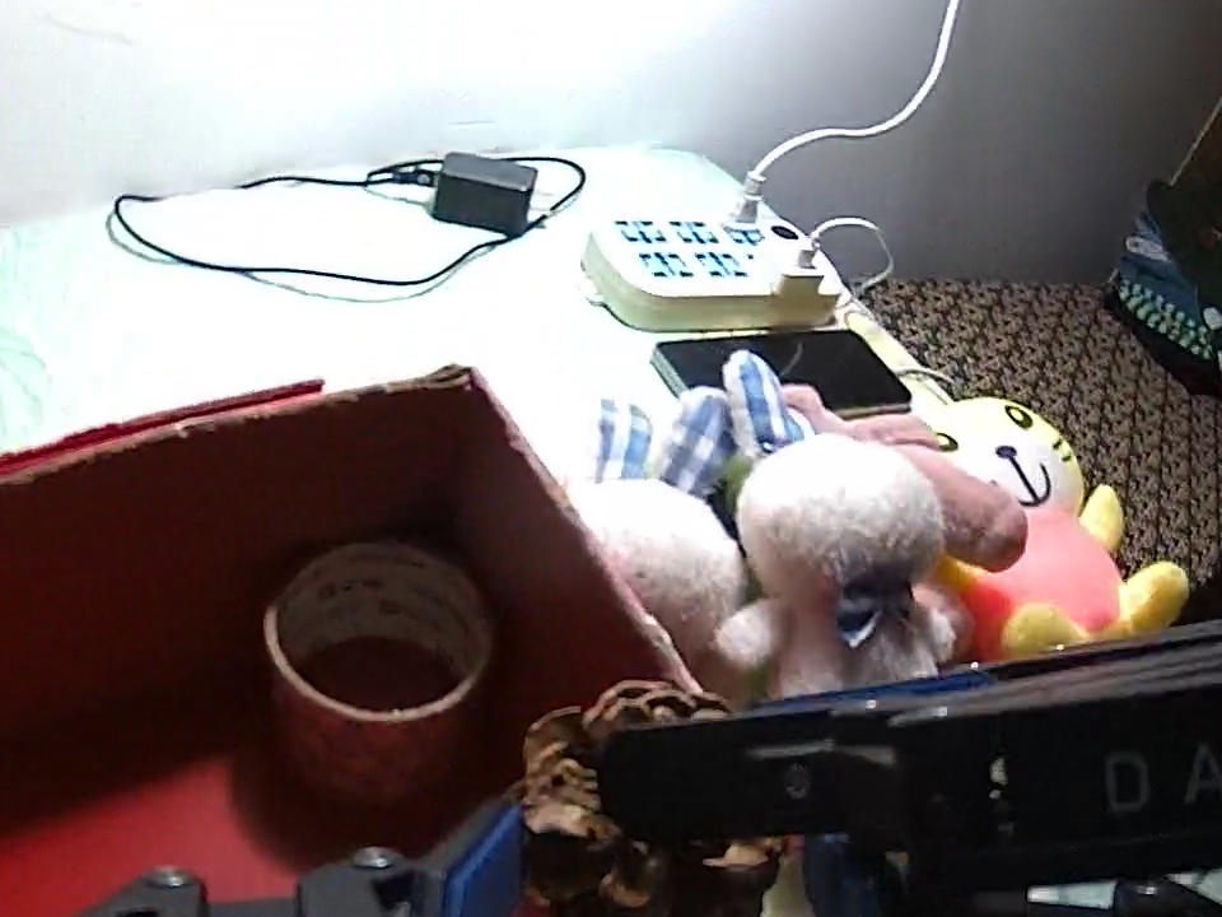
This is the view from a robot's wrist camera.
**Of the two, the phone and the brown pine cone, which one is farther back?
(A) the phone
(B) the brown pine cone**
A

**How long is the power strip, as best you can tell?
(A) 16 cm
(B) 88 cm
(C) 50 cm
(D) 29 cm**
A

